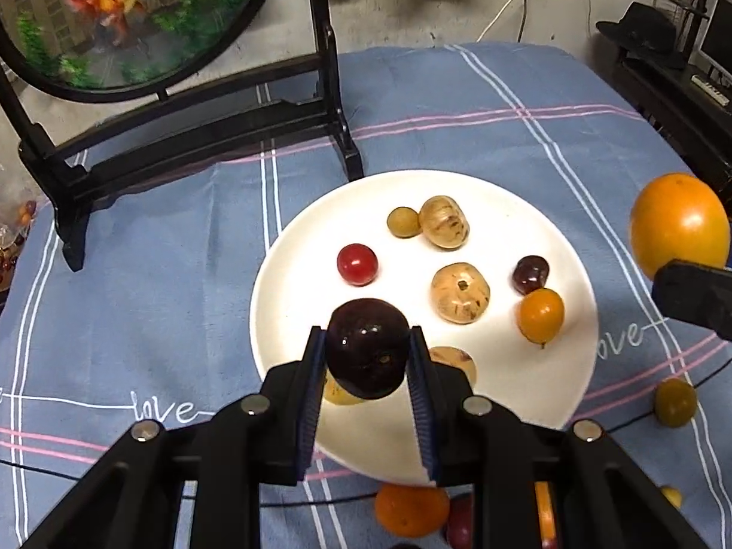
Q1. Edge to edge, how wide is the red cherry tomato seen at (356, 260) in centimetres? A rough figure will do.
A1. 3 centimeters

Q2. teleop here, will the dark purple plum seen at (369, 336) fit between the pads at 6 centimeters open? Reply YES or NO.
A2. YES

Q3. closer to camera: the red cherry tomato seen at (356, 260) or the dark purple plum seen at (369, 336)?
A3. The dark purple plum

